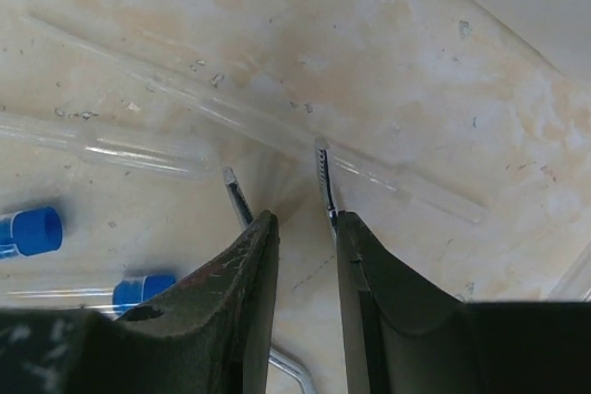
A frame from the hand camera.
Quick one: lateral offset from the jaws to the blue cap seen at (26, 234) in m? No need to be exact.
0.08 meters left
